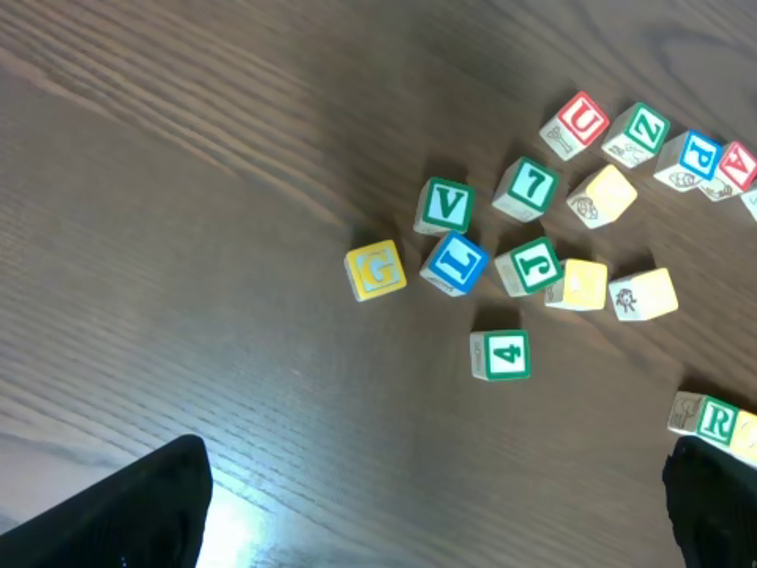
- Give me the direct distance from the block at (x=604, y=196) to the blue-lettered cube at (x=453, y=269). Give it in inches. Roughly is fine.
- 5 inches
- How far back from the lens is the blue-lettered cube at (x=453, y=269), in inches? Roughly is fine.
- 13 inches
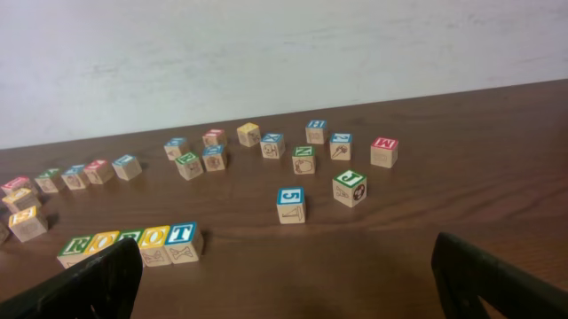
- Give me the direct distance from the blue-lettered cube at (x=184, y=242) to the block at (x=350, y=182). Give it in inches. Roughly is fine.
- 8 inches
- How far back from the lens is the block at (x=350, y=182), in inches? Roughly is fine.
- 13 inches
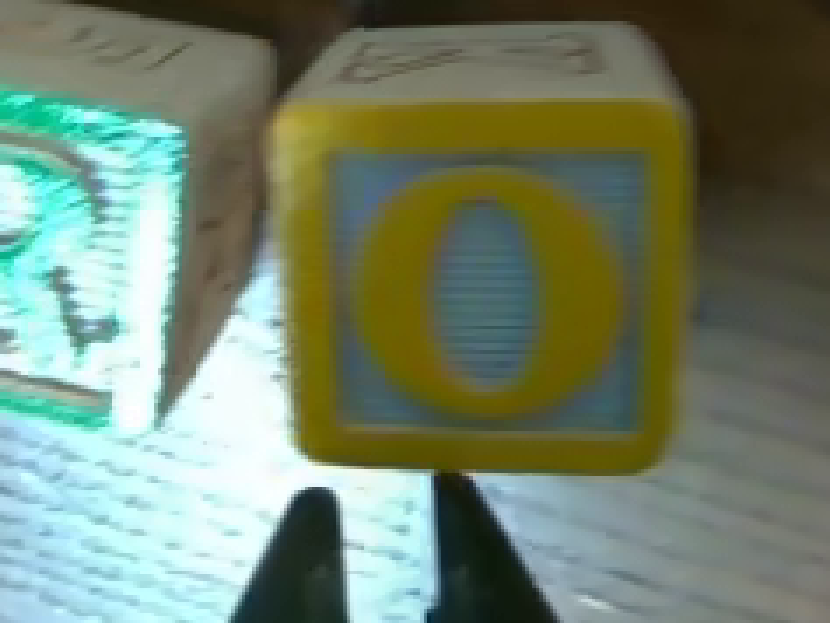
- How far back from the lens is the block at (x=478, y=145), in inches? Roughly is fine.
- 3 inches
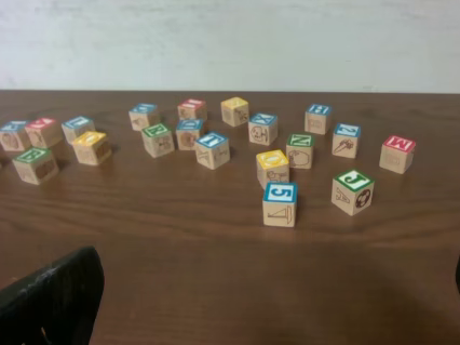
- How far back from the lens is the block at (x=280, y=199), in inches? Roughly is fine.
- 13 inches
